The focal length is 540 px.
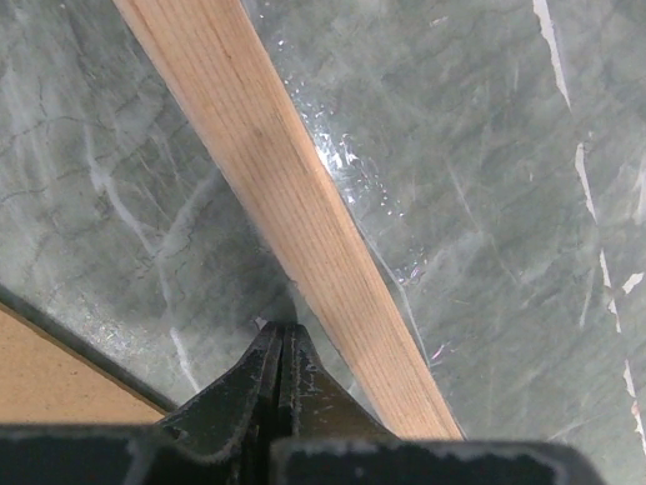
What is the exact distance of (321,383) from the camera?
0.097 meters

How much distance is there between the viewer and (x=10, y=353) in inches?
4.91

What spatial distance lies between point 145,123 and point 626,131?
13.1cm

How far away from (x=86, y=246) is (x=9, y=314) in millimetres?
23

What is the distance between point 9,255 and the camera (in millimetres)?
119

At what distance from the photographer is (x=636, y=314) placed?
195 millimetres

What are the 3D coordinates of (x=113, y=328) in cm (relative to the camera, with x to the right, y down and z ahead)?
(-5.3, 2.2, 13.5)

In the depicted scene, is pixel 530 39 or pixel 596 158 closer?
pixel 530 39

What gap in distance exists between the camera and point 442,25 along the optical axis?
0.415ft

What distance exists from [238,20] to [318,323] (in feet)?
0.260

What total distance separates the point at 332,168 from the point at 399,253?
0.110 feet

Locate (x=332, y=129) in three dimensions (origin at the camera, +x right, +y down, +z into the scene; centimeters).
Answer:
(0.2, -2.7, 12.9)

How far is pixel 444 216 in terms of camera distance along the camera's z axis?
0.150 metres

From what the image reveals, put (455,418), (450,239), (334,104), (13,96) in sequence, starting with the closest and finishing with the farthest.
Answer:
(13,96), (334,104), (450,239), (455,418)

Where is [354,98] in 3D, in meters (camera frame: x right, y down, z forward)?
(0.007, -0.033, 0.128)

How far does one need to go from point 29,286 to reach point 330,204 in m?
0.074

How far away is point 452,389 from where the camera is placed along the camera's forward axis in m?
0.184

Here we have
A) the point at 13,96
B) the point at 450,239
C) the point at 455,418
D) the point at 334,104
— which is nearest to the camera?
the point at 13,96

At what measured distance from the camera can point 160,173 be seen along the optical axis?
0.399 ft

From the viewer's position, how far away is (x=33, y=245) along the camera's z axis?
0.120m

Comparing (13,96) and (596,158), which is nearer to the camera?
(13,96)

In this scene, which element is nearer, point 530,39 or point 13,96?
point 13,96

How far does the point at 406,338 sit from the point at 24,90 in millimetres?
119
